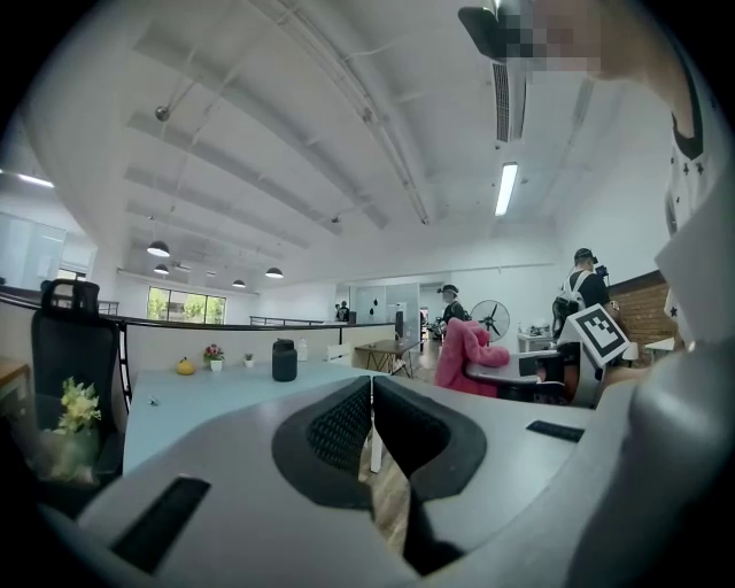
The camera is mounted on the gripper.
| distance from camera to the spot at pixel (436,268) | 3.74 m |
| the spot at pixel (436,268) to the kettle at (284,360) straight line | 3.65 m |
| the kettle at (284,360) depth | 0.81 m |
| the spot at pixel (331,270) observed depth | 5.08 m |
